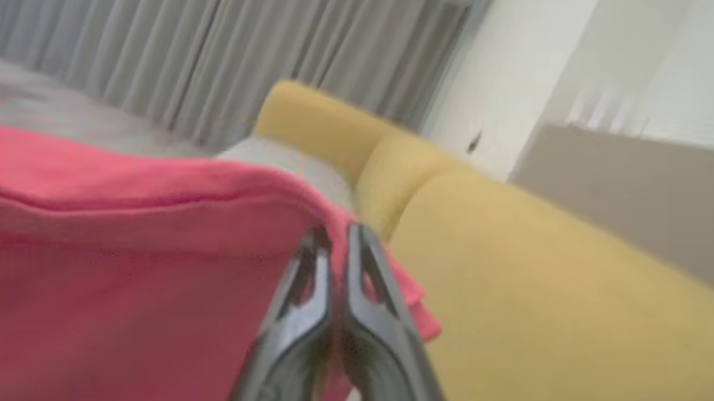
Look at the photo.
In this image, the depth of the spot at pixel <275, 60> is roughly 3.41 m.
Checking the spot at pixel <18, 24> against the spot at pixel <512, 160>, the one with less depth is the spot at pixel <512, 160>.
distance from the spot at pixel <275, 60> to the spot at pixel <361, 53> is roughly 0.57 m
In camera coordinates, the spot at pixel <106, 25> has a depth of 3.32 m.
